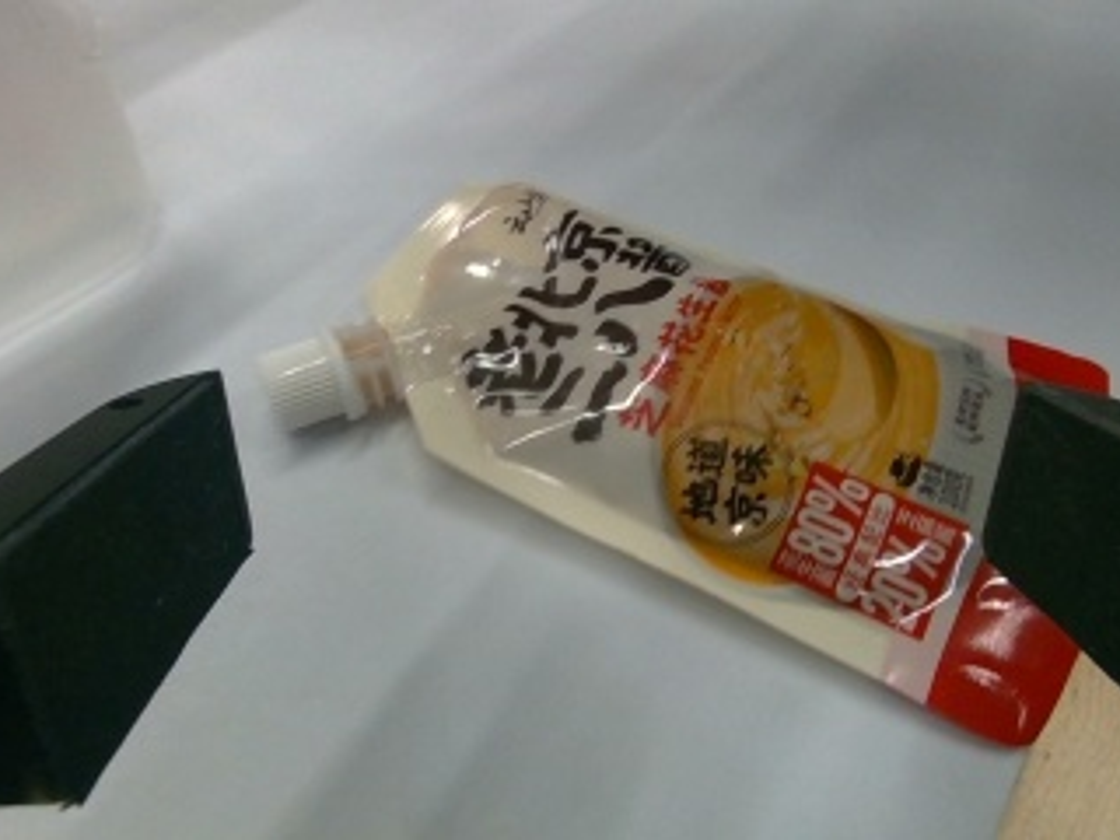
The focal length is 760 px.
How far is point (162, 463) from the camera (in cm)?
7.0
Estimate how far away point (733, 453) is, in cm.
14.7
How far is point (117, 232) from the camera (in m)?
0.191
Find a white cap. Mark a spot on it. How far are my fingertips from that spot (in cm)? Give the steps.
Where the fingertips would meet: at (631, 433), depth ≈ 11.2 cm
White cap: at (313, 390), depth ≈ 15.5 cm
Forward = object depth − fingertip depth = 15.5 − 11.2 = 4.3 cm
Right of the fingertips ≈ -6.1 cm
Down from the fingertips ≈ -0.8 cm
Distance = √(forward² + right² + down²) = √(4.3² + (-6.1)² + (-0.8)²) = 7.5 cm
